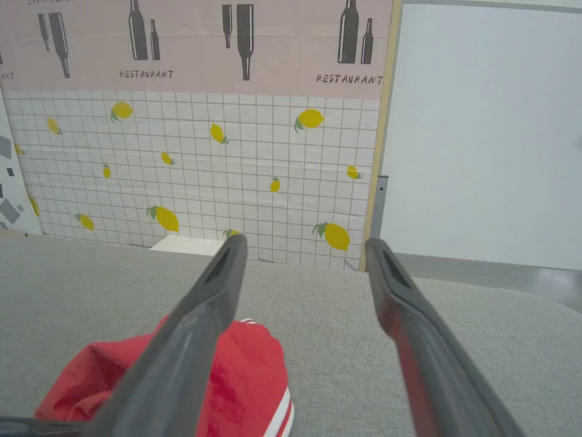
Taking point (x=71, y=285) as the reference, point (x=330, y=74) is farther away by 41.0 centimetres.
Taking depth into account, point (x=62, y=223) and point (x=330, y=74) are 113.1 centimetres apart.
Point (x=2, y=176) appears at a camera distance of 112.2 centimetres.
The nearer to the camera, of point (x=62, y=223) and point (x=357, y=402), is point (x=357, y=402).
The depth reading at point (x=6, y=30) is 90.7 centimetres.
